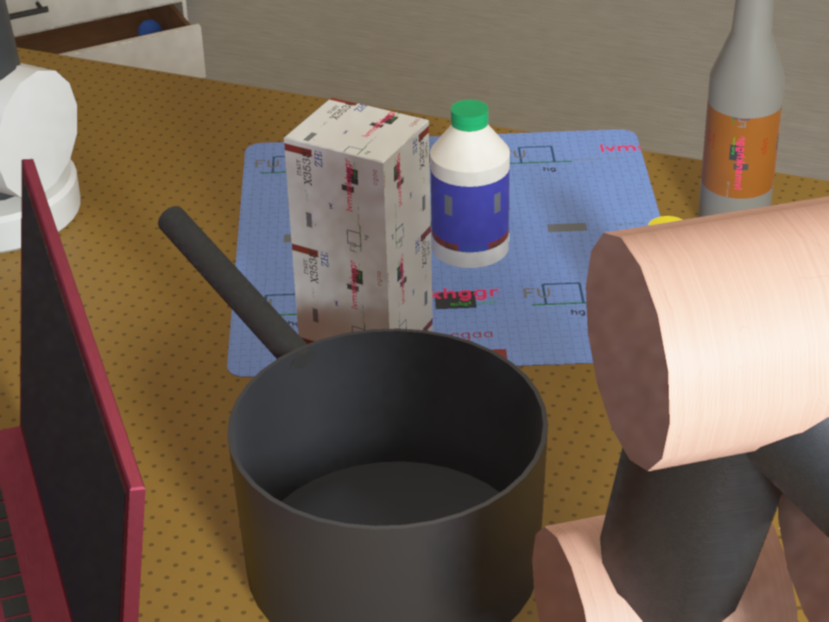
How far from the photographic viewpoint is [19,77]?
142.6 centimetres

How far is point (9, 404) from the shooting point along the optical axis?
1305mm

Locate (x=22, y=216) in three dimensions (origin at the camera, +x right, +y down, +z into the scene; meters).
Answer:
(-0.260, -0.063, 1.163)

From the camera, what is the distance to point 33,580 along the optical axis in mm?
1132

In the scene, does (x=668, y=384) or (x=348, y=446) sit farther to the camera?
(x=348, y=446)

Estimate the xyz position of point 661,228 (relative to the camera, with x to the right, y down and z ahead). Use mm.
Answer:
(102, -34, 722)

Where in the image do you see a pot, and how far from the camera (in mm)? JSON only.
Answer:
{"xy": [378, 466], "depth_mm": 1230}

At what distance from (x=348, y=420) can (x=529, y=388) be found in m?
0.150

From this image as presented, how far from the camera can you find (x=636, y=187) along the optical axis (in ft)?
5.048

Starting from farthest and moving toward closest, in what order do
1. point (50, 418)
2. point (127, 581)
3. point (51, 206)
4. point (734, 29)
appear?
point (51, 206) → point (734, 29) → point (50, 418) → point (127, 581)

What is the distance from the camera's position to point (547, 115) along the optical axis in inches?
125.35

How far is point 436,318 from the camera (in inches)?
54.43

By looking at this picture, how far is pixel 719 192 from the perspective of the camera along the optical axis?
4.752 feet

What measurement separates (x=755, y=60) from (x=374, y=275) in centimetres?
37.2

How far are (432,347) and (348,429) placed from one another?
0.089 m

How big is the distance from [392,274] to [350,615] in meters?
0.278

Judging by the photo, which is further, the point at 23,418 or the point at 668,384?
the point at 23,418

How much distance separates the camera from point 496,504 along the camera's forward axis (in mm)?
1034
